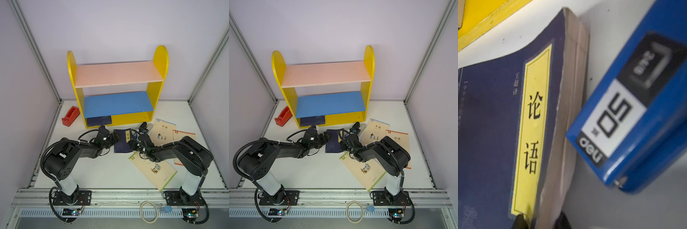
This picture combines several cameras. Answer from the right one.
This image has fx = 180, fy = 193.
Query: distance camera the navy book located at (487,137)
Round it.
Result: 12cm
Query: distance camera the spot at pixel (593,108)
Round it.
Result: 6cm
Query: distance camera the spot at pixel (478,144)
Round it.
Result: 12cm
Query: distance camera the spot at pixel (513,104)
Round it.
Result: 12cm
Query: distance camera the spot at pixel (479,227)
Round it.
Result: 10cm
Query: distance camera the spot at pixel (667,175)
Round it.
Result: 8cm
